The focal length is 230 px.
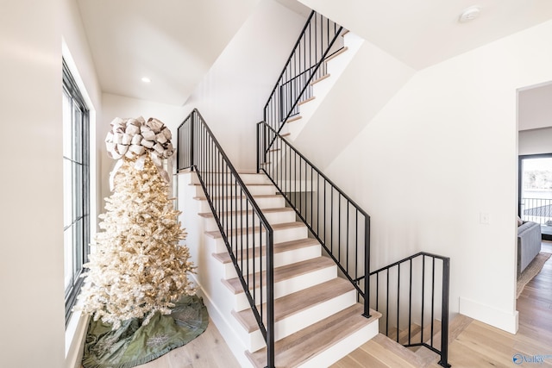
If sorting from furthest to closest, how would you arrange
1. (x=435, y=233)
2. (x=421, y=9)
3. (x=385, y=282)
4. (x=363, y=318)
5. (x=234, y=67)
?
(x=234, y=67) > (x=385, y=282) > (x=435, y=233) > (x=363, y=318) > (x=421, y=9)

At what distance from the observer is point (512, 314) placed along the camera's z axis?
220cm

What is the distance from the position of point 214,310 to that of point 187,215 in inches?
53.2

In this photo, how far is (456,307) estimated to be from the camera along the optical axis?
8.38 feet

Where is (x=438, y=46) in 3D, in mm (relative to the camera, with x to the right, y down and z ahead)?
(1628, -1373, 2322)

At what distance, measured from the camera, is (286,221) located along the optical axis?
308cm

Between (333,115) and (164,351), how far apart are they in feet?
10.6

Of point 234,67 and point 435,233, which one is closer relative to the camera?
point 435,233

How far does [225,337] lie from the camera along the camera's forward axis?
2.13 m

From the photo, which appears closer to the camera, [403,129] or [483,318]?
[483,318]

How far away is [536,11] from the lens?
186cm

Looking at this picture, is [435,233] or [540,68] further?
[435,233]

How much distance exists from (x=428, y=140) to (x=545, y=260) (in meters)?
3.88

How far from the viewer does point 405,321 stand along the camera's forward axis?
3141 mm

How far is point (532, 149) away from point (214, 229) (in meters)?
7.67

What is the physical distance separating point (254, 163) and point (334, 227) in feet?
6.61

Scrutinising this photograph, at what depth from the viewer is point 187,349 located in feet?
6.74

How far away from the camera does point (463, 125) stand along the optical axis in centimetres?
249

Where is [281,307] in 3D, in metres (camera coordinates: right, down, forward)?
(0.05, 1.08, 2.04)

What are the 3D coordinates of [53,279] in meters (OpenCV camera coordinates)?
(-1.11, 0.48, 1.16)

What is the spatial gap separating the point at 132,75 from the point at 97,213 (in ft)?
5.77

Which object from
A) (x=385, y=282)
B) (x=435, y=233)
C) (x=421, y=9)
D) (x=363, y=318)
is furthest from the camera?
(x=385, y=282)

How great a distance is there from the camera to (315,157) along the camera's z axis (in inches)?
153
